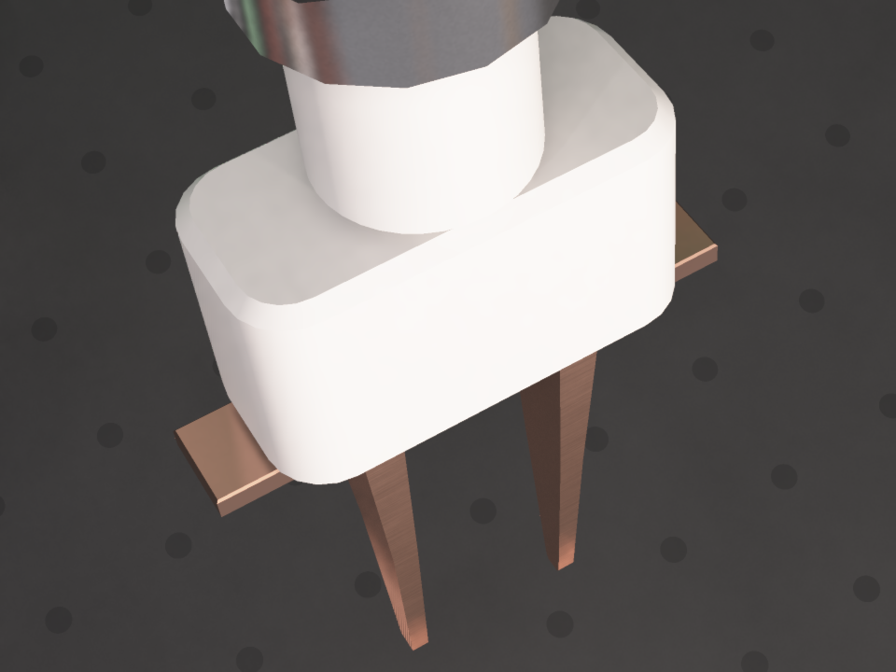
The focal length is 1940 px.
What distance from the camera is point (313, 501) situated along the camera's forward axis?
0.69 m

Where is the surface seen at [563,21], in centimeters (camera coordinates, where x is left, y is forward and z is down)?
(-2.3, 39.4, -6.4)

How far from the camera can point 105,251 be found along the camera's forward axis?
720 millimetres

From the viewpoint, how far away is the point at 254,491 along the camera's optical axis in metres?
0.40

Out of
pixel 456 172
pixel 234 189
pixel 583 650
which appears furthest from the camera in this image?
pixel 583 650

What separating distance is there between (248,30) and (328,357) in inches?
2.68

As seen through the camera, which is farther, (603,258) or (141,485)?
(141,485)

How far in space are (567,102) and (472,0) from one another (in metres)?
0.07

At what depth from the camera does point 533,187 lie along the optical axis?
0.37 m

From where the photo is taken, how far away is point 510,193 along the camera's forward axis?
360mm

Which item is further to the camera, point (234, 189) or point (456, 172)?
point (234, 189)

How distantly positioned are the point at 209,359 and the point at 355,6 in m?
0.41

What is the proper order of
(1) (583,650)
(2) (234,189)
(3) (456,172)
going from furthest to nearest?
(1) (583,650)
(2) (234,189)
(3) (456,172)

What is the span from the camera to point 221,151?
2.405 feet

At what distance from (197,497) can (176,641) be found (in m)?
0.05

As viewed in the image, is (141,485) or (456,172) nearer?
(456,172)

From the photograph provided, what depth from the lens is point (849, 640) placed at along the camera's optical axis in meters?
0.67

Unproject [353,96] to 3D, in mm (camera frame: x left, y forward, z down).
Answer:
(16, 333, -41)

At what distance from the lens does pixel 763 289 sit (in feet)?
2.34

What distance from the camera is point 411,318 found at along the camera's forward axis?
0.37 meters

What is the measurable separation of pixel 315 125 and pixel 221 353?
0.06 metres

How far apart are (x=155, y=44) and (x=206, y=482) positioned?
1.247 feet

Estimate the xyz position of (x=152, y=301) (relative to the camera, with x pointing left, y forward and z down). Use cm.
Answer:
(10.9, 71.3, -1.3)
